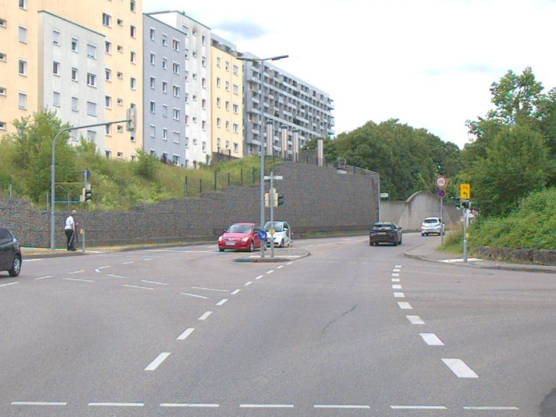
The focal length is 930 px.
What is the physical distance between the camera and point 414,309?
19.1 metres

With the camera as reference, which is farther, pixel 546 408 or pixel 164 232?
pixel 164 232

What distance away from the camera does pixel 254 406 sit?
8.52 metres

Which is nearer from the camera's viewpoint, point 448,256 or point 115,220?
point 448,256

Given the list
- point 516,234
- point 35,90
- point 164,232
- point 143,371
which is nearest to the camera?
point 143,371

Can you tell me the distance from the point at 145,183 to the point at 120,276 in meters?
34.7

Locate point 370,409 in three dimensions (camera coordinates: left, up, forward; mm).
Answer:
(-843, -1740, 8419)

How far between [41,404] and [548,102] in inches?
1948

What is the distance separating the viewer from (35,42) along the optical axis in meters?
78.8

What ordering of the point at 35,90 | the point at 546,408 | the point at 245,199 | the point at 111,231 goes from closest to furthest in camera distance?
the point at 546,408
the point at 111,231
the point at 245,199
the point at 35,90

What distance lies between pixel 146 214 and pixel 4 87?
82.2 feet

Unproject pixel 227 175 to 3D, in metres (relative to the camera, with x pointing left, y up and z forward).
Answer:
(4.13, 2.53, 75.60)

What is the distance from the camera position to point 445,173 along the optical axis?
48372mm

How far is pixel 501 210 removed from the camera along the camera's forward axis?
4580 cm

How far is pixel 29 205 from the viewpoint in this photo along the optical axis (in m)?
46.5

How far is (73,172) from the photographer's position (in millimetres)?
52380

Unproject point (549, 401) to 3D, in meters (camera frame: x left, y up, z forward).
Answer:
(-2.64, -1.79, 9.02)

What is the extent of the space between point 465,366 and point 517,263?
29.3 metres

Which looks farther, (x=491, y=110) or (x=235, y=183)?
(x=235, y=183)

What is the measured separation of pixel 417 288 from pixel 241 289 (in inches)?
191

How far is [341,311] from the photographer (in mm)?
18538

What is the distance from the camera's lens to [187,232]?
61.3m

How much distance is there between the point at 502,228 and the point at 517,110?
14.5m
